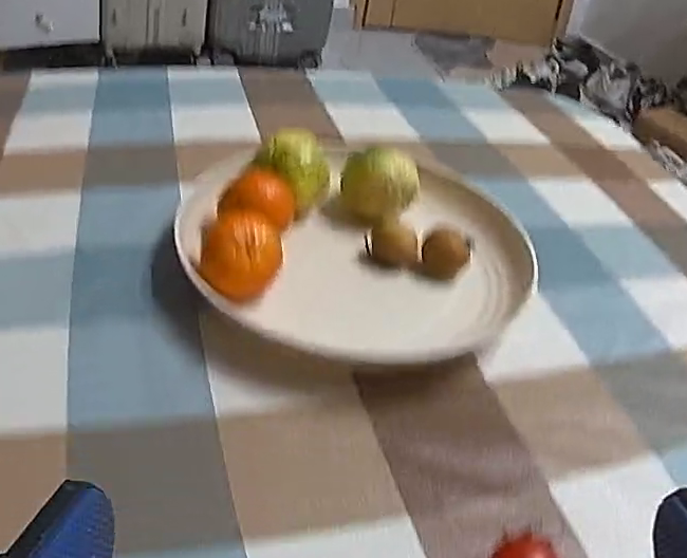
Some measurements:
> I want to know how far point (24,429) is from the camera.
approx. 0.9 ft
> How far is point (537,2) from point (24,429)?
approx. 10.0 ft
> How far away does point (537,2) sit from the point where this was shot?
approx. 9.1 ft
> Please report the distance between the lens and point (252,434).
approx. 1.0 ft
> How far does the camera sit from point (107,465)?
approx. 0.9 ft
> what is distance of point (459,49) to the camera
approx. 8.4 ft
